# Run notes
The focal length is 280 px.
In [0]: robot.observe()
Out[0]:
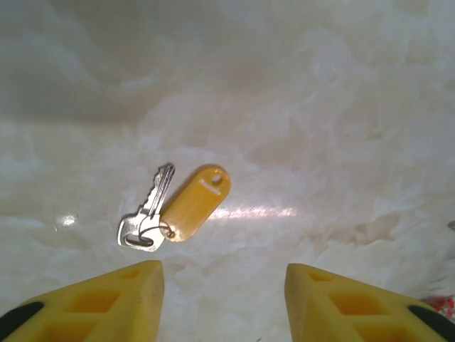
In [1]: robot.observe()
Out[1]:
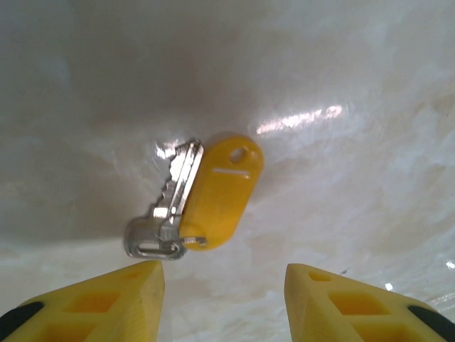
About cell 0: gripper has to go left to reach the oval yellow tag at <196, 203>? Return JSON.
{"estimate": true}
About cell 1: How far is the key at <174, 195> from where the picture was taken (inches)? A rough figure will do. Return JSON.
{"estimate_in": 4}
